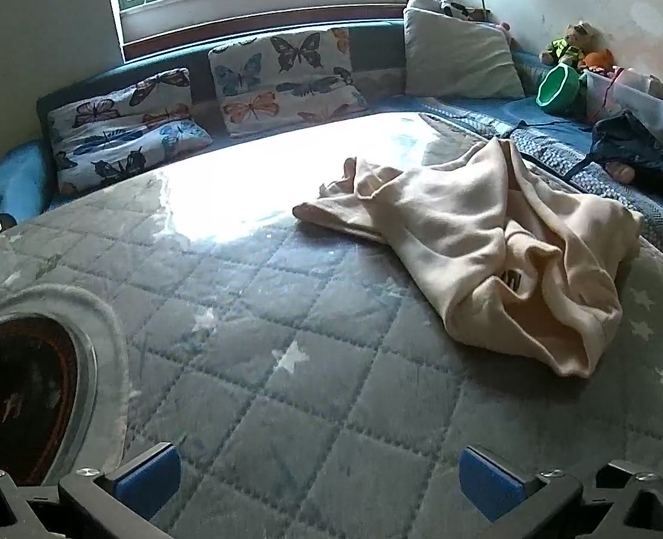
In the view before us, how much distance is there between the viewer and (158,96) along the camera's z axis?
1.579 meters

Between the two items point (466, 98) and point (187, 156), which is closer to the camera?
point (187, 156)

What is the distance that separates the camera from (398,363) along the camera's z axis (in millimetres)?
246

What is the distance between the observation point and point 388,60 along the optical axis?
6.334 ft

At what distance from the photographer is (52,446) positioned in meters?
0.212

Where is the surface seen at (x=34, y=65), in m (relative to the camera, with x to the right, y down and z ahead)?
(-1.279, -0.976, 1.434)

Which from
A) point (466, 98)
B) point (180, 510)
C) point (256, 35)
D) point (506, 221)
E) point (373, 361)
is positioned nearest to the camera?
point (180, 510)

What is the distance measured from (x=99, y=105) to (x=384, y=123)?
1.427 m

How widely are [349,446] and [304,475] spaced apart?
0.090 feet

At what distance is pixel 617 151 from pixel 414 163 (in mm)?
1150

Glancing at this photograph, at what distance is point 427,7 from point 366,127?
1.855 m

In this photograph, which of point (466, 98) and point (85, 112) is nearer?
point (85, 112)

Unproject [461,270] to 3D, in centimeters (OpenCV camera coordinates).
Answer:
(8.1, -0.1, 26.6)

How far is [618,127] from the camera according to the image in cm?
124.0

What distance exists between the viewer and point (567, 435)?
0.197 metres

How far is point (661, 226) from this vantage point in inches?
40.28

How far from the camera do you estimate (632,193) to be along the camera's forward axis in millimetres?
1120
